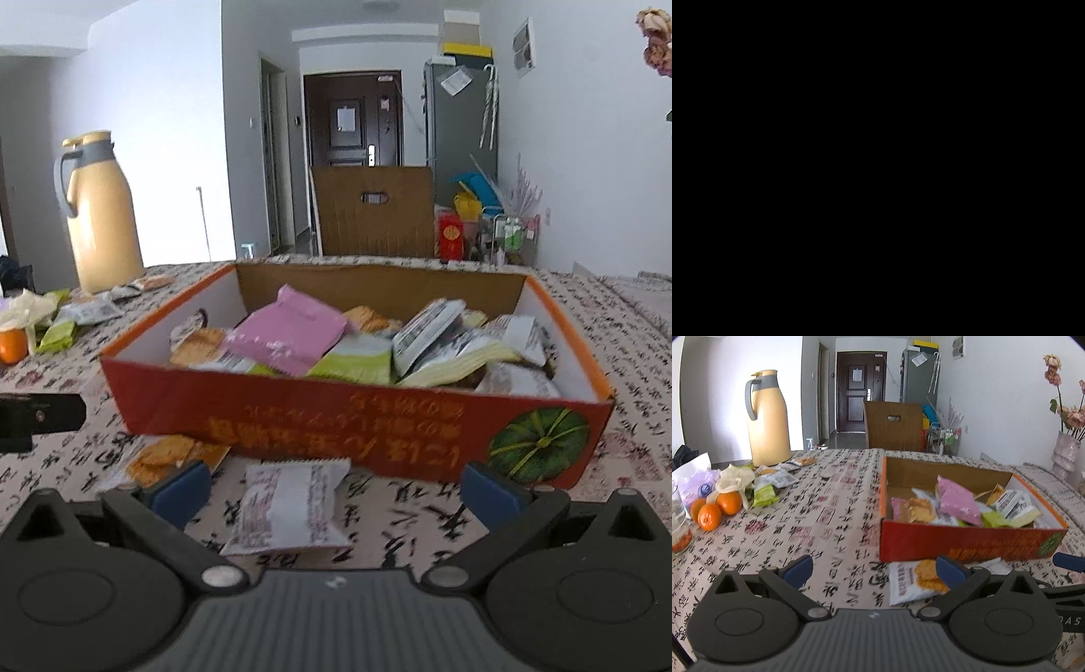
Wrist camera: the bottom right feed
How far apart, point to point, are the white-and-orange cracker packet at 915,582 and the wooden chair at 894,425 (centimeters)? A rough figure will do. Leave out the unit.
110
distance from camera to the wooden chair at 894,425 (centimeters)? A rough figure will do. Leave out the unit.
112
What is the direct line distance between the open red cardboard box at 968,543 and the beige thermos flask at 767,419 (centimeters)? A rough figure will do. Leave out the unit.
58
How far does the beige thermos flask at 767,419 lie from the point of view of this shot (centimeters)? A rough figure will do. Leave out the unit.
46
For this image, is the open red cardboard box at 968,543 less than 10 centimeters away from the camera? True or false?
False.
